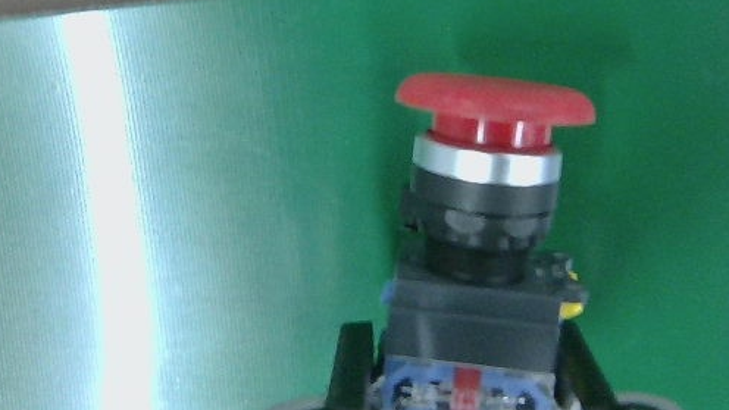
**What does the red-capped button located at column 481, row 110 measure lengthwise, in cm? Round it. Leave out the unit.**
4

**Estimate the distance between the camera and the red-capped button located at column 481, row 110. [cm] Round it. Leave out the unit.**
13

